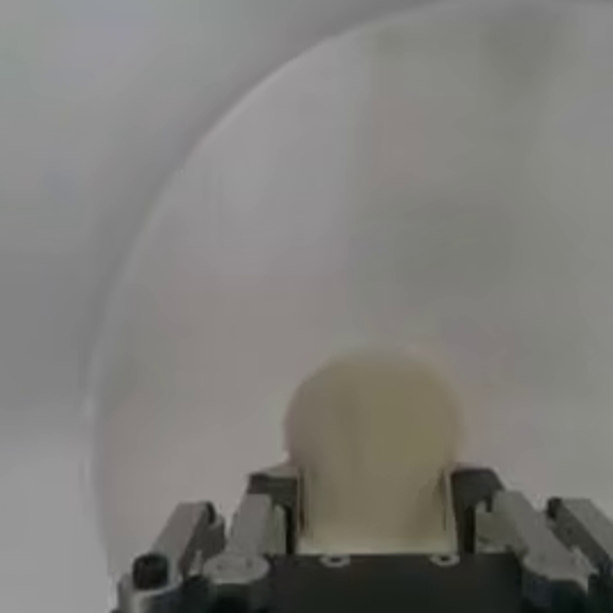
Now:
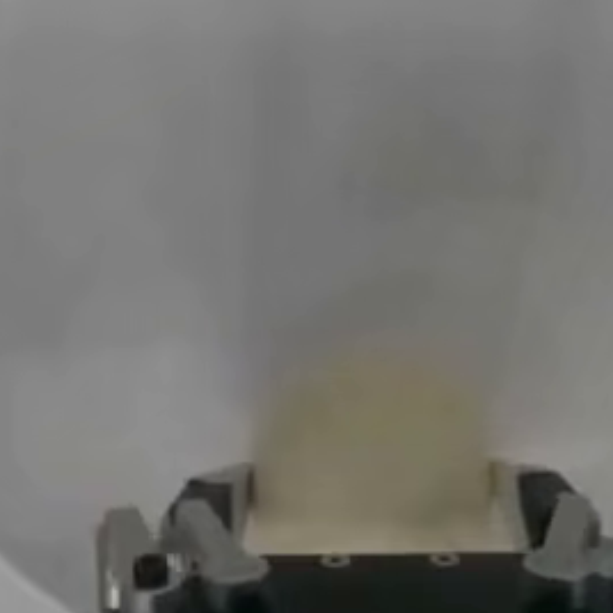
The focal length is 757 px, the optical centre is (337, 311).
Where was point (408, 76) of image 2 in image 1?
[529, 355]
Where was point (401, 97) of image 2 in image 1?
[522, 371]
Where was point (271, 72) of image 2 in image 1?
[422, 347]
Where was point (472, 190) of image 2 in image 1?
[571, 446]
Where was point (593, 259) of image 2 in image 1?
out of view
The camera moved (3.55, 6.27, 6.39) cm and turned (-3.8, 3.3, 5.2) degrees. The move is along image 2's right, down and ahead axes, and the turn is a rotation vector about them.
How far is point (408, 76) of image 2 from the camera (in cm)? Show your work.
In image 1: (529, 355)
Lens distortion: small
Without the rotation = (529, 355) rotated by (3.8, -3.3, -5.2) degrees = (484, 289)
Shift in y = 289 - 76 = 213 px
Pixels from centre = 289 - 311 = -22 px
Depth = (focal length * move down - pixels from centre * move ahead) / shift = (757 * 6.27 - (-22) * 6.39) / 213 = (4746.39 - (-140.58)) / 213 = 4886.97 / 213 = 22.9 cm
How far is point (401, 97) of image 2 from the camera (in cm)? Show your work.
In image 1: (522, 371)
Lens distortion: small
Without the rotation = (522, 371) rotated by (3.8, -3.3, -5.2) degrees = (478, 306)
Shift in y = 306 - 97 = 209 px
Pixels from centre = 306 - 311 = -5 px
Depth = (focal length * move down - pixels from centre * move ahead) / shift = (757 * 6.27 - (-5) * 6.39) / 209 = (4746.39 - (-31.95)) / 209 = 4778.34 / 209 = 22.9 cm
